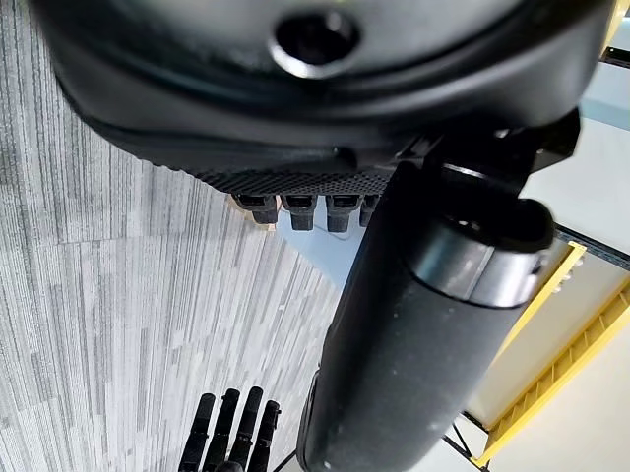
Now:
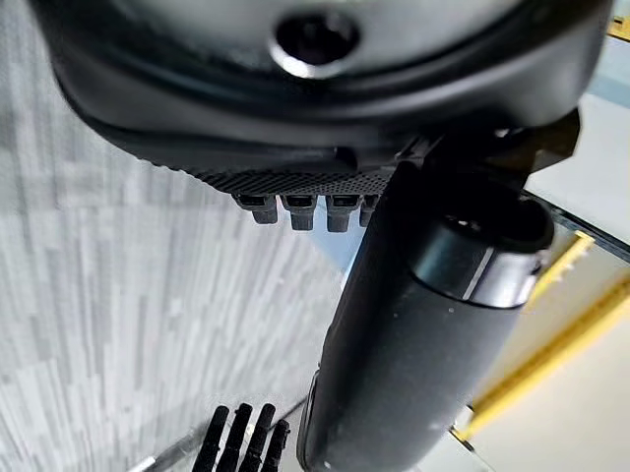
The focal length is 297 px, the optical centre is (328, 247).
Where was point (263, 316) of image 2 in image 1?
[266, 344]
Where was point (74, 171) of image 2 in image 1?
[76, 206]
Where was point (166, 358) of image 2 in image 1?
[168, 394]
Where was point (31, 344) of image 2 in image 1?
[31, 384]
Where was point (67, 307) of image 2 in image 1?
[68, 343]
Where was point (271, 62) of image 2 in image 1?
on the gripper
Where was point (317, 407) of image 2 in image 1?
on the gripper
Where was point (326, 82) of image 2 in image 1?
on the gripper
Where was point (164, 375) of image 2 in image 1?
[167, 412]
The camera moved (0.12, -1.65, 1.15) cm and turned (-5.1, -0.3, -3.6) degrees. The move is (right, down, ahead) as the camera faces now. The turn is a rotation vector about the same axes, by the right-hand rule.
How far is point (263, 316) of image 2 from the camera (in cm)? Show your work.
Same point in image 1: (266, 344)
Lens distortion: small
Corrected for the turn = (266, 344) rotated by (5.1, 0.3, 3.6) degrees = (264, 312)
Disparity in y = 312 − 316 = -4 px, too small to triangulate
Depth by eye ≈ 143.2 cm
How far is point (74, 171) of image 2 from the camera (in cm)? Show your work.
Same point in image 1: (76, 206)
Lens distortion: small
Corrected for the turn = (76, 206) rotated by (5.1, 0.3, 3.6) degrees = (78, 163)
Disparity in y = 163 − 171 = -8 px, too small to triangulate
Depth by eye ≈ 54.3 cm
